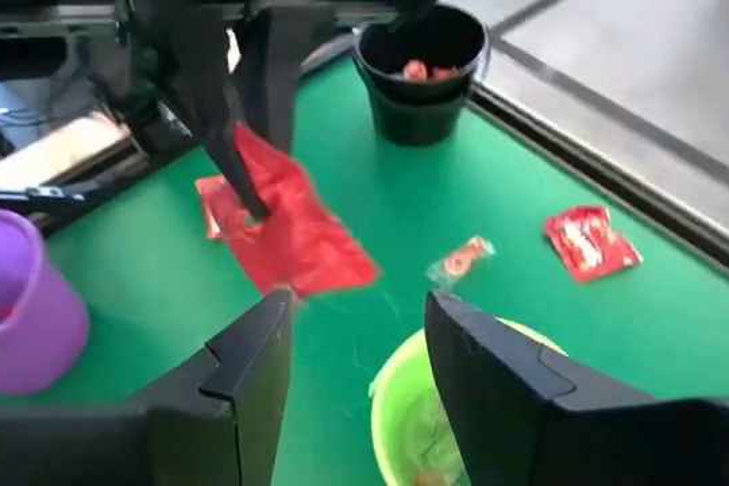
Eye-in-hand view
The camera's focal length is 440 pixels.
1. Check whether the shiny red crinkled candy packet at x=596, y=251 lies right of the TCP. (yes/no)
Yes
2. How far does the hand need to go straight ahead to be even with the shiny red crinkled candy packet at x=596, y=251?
0.317 m more.
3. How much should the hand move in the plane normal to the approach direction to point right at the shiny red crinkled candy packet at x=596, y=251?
It's 0.263 m to the right and 0.111 m down in the gripper's frame.
